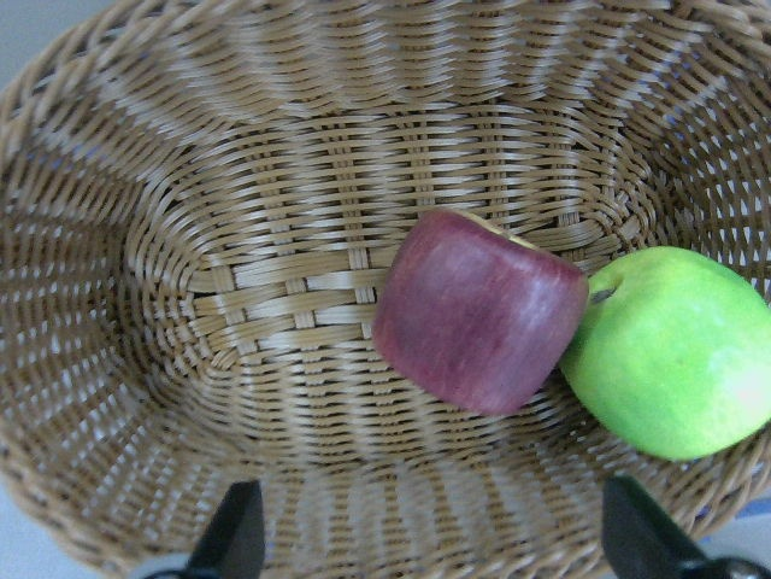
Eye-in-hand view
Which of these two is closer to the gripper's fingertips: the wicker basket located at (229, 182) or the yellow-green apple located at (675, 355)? the yellow-green apple
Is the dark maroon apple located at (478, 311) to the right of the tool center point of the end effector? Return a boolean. true
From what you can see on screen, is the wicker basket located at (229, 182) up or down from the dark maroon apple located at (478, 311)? up
